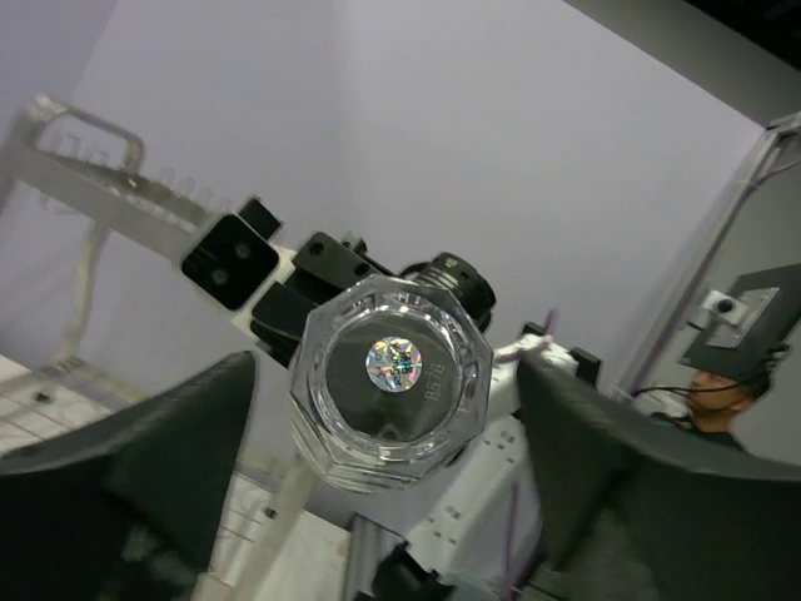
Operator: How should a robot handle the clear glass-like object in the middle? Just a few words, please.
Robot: Gently, with a steady grip
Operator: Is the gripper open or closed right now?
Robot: The gripper is open, with a wide gap between its two dark fingers.
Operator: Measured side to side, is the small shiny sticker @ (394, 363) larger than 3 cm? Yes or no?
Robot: No
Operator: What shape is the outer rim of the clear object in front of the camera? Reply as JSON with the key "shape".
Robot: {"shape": "octagon"}
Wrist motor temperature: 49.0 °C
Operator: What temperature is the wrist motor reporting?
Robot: The wrist motor is reporting 49.0 °C.
